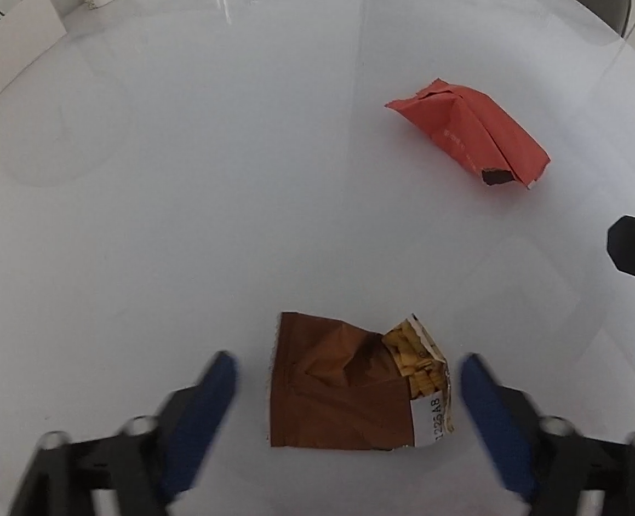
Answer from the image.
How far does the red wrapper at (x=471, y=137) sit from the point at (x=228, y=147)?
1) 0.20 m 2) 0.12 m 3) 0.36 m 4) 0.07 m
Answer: 2
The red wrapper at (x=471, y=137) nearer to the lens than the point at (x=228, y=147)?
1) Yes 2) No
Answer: 1
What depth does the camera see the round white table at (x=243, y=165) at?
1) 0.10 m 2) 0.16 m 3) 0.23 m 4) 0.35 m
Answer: 2
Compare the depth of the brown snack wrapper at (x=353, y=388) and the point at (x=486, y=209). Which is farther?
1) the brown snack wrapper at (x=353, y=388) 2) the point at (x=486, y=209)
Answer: 2
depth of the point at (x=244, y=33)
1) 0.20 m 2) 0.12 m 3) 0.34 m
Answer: 1
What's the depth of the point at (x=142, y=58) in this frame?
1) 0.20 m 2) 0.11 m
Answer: 1
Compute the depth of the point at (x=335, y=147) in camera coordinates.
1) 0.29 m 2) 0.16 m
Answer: 2
